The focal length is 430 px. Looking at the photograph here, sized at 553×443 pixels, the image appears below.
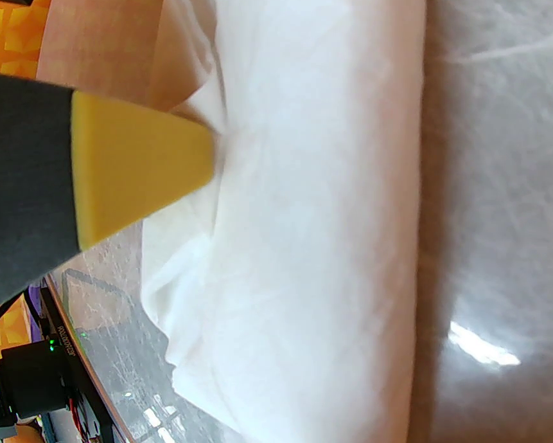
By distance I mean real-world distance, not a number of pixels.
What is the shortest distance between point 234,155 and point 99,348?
202 mm

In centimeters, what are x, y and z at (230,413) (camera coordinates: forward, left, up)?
(11.4, 1.4, -5.4)

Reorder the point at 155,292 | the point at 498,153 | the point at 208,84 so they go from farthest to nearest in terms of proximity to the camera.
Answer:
the point at 155,292 → the point at 208,84 → the point at 498,153

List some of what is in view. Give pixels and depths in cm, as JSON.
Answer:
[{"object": "table", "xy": [552, 235], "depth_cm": 5.4}]

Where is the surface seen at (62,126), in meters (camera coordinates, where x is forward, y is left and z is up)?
(0.081, 0.046, 0.021)

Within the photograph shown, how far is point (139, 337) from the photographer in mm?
180

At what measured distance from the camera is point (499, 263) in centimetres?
6.1

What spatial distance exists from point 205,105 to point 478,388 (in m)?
0.088

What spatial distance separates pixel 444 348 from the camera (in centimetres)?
6.9

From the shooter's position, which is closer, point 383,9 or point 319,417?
point 383,9

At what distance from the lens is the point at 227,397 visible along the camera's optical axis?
0.113m

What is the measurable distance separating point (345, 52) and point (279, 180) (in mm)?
29

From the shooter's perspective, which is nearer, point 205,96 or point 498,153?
point 498,153

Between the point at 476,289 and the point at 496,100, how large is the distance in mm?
31

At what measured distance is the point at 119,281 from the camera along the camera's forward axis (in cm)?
19.4

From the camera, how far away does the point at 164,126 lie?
93 millimetres

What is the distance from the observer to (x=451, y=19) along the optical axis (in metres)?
0.063

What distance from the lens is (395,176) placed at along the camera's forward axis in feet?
0.230
